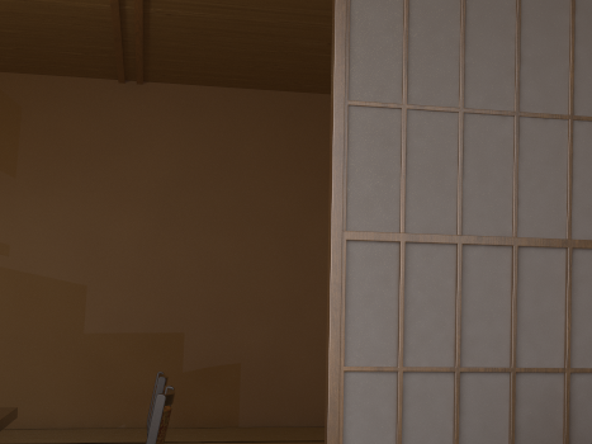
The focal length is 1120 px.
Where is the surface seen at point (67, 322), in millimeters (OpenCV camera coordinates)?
(-1610, 724, 8210)

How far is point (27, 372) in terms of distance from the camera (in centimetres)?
815

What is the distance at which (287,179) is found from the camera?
8.50 m

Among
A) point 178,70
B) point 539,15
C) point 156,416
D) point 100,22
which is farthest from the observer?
point 178,70

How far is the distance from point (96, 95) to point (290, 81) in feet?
4.57

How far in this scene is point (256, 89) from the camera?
8.53 meters

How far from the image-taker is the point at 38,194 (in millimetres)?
8265

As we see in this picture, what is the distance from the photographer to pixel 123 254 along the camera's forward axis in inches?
327

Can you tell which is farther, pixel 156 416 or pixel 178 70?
pixel 178 70

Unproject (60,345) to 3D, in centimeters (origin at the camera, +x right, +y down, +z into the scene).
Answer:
(-166, 89, 819)

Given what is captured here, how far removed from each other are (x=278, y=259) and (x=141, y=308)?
1053mm

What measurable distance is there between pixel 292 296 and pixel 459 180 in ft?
19.5

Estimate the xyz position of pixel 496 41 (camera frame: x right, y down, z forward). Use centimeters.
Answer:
(62, -56, 349)

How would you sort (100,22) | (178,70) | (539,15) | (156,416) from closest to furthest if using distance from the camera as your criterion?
(539,15)
(156,416)
(100,22)
(178,70)

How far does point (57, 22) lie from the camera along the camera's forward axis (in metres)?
6.83

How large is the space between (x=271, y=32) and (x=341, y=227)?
4.49m

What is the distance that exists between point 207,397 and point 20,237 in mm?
1726

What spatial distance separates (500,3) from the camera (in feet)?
11.2

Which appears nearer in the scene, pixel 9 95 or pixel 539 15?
pixel 539 15

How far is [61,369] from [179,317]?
896 mm

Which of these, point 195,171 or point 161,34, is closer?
point 161,34

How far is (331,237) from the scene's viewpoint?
2483 mm

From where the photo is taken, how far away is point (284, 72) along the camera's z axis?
312 inches
